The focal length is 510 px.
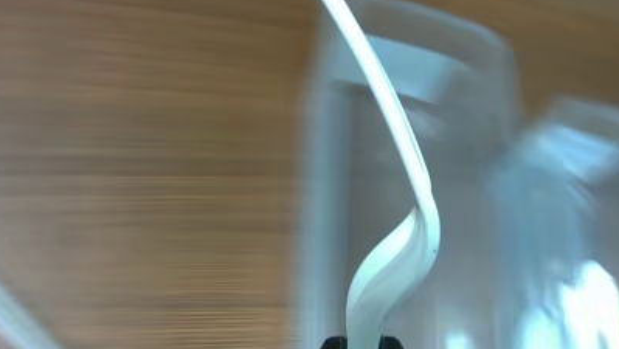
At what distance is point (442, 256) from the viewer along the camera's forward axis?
382 mm

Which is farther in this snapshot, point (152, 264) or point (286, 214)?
point (286, 214)

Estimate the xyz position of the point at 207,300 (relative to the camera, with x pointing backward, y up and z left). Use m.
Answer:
(-0.327, -0.080, 0.064)

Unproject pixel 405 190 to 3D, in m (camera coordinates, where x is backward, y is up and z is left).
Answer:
(-0.398, -0.013, -0.077)

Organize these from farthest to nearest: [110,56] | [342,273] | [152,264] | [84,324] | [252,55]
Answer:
[252,55] > [110,56] > [342,273] > [152,264] > [84,324]

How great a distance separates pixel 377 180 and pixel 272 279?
115 millimetres

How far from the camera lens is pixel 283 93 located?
0.405 metres

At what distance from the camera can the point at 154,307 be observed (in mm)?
317

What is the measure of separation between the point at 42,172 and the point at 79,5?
0.445 feet

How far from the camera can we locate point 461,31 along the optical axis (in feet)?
1.147

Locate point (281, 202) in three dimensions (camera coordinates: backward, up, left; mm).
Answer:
(-367, -20, 19)

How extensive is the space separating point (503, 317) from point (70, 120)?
0.341 m

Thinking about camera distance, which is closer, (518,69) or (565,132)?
(565,132)

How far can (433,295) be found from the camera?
1.202 ft

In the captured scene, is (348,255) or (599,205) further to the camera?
(599,205)

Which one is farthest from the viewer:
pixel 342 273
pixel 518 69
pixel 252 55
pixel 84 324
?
pixel 518 69

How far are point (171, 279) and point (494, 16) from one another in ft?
1.346

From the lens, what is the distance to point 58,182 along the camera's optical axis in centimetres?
33.5

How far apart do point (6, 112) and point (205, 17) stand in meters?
0.157

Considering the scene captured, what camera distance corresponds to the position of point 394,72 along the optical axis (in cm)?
39.6

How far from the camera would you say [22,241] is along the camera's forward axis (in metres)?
0.316

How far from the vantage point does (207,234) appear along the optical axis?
1.129 feet

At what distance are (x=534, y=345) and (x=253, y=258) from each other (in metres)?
0.225
